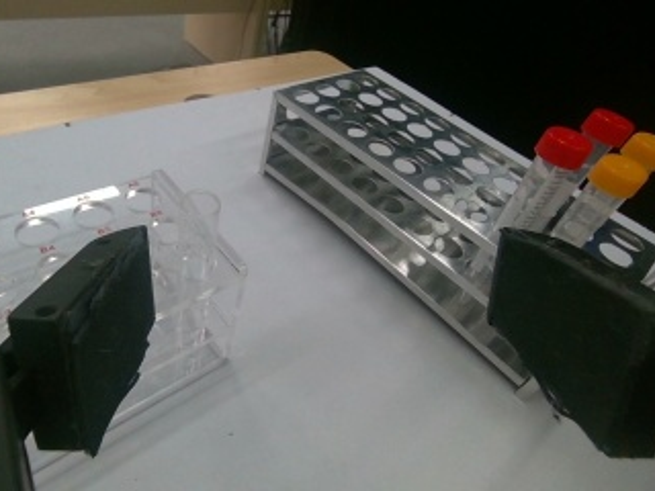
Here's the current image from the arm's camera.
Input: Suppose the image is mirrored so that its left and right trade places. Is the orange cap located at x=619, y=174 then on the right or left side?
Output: left
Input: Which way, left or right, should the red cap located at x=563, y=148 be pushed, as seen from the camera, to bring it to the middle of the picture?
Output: left
